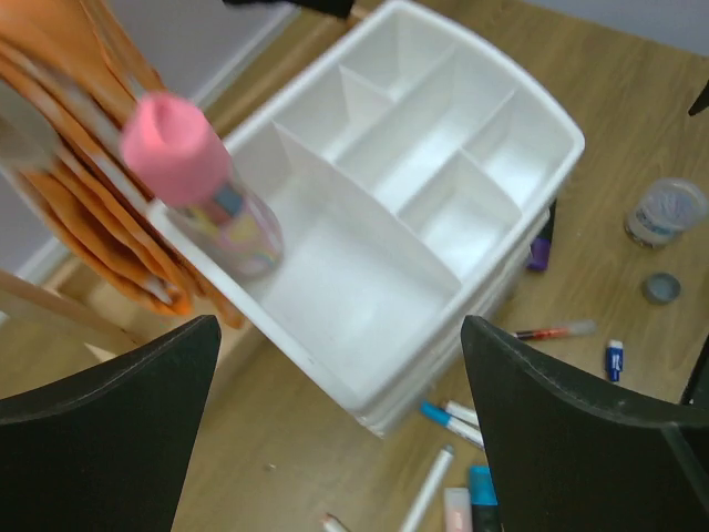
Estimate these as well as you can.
L/R of the white pen @ (x=417, y=510) w.r.t. gripper	Right
the grey cap @ (x=660, y=287) L-R distance from jaws	Right: 0.328 metres
the blue cap @ (x=481, y=479) side-to-side offset from the gripper axis	Right: 0.122 metres
gripper approach distance the grey cap @ (x=660, y=287)	0.197 metres
